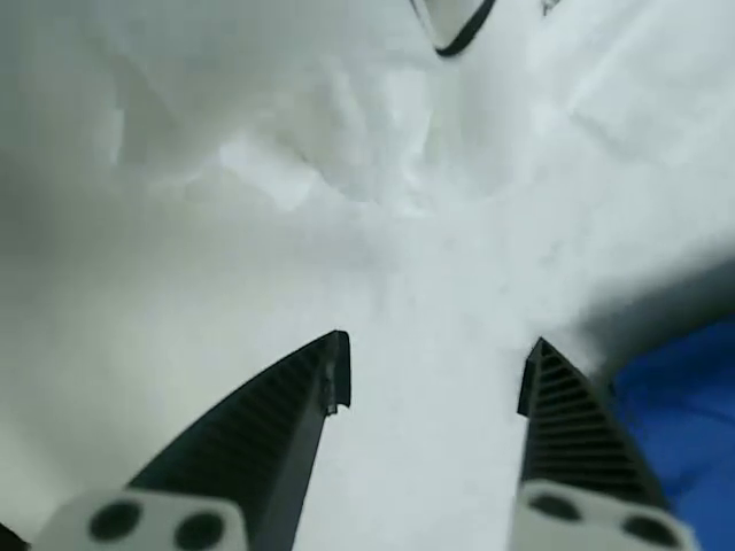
Looking at this photo, what's the depth of pixel (644, 269)?
A. 31.7 centimetres B. 16.1 centimetres
B.
Give me the range from the camera to pixel (408, 238).
A. 16.3 centimetres B. 8.7 centimetres C. 30.6 centimetres
A.
How far away does pixel (610, 36) sit from the point where this was shot?
A. 12.9 centimetres B. 6.7 centimetres
A.
what is distance of pixel (120, 423) to the camera
A. 45.8 centimetres B. 96.1 centimetres C. 10.4 centimetres D. 21.8 centimetres
D.
which of pixel (395, 22) and pixel (227, 187) does the camera see from farther away
A. pixel (227, 187) B. pixel (395, 22)
A.
